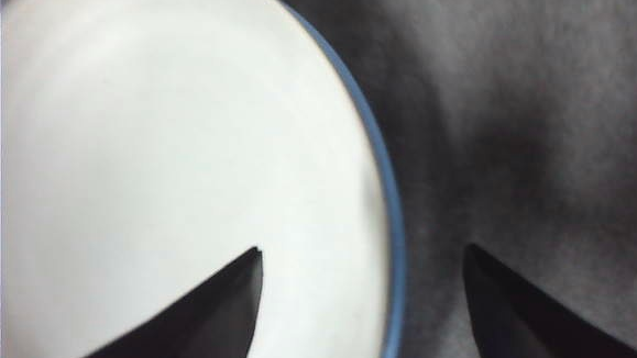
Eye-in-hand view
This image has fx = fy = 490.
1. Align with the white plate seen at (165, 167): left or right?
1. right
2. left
2.
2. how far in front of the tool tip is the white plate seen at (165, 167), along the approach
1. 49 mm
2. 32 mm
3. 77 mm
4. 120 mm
3.
